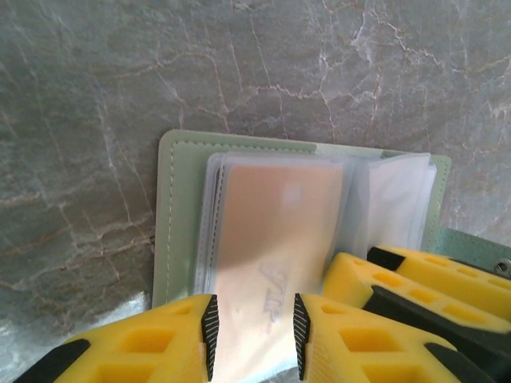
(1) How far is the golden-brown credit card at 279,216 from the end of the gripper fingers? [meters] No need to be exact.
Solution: About 0.03 m from the golden-brown credit card at 279,216.
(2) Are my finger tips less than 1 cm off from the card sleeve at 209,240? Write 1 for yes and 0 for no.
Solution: 0
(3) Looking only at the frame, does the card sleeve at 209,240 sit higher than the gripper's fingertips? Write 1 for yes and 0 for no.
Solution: 1.
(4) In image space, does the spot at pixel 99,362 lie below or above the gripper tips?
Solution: The spot at pixel 99,362 appears below the gripper tips in the camera image.
